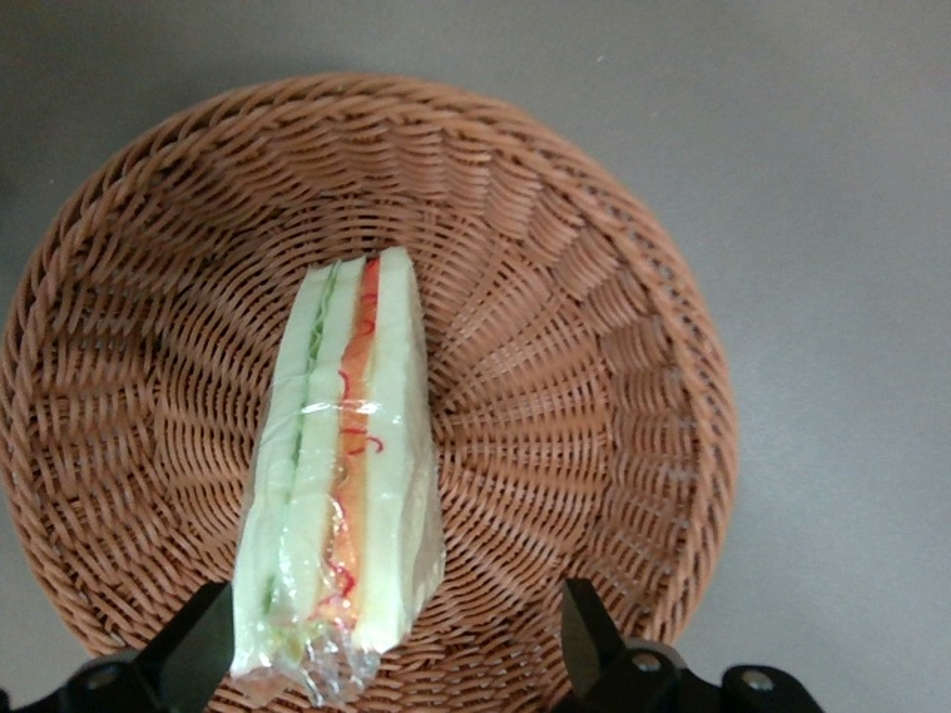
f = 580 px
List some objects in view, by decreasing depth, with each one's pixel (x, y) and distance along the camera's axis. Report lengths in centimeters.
- brown wicker basket: [581, 404]; 25.6 cm
- wrapped sandwich: [341, 551]; 16.2 cm

